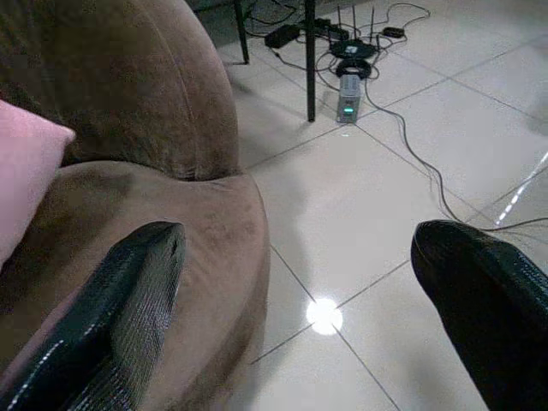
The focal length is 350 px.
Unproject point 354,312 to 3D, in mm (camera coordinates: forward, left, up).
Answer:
(811, -188, -252)

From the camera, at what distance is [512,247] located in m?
0.07

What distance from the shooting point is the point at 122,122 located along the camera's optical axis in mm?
583

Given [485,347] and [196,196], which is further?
[196,196]

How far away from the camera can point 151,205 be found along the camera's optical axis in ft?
1.86

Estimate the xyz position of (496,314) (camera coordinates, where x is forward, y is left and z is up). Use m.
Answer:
(0.069, -0.044, -0.022)

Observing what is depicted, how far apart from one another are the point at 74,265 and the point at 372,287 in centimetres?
64.6

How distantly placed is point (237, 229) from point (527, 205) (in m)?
0.87

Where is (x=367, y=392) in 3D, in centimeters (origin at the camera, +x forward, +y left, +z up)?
(70.0, -19.0, -38.1)

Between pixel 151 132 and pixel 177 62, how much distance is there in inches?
4.82

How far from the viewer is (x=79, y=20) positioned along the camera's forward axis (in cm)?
52.7

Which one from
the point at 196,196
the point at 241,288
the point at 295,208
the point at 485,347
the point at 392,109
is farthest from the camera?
the point at 392,109

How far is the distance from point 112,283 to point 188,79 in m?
0.50

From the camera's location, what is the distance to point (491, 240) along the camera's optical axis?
7.8 centimetres

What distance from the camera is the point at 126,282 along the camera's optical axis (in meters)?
0.07

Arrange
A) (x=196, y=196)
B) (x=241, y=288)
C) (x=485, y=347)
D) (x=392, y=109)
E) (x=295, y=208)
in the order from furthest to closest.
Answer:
(x=392, y=109) → (x=295, y=208) → (x=196, y=196) → (x=241, y=288) → (x=485, y=347)

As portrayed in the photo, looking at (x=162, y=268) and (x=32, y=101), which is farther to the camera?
(x=32, y=101)

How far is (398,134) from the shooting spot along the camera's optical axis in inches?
47.53

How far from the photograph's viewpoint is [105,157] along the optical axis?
0.66 meters

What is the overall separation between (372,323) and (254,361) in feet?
0.92

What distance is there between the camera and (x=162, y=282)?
0.268ft

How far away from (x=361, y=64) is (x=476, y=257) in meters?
1.56

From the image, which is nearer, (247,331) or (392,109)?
(247,331)
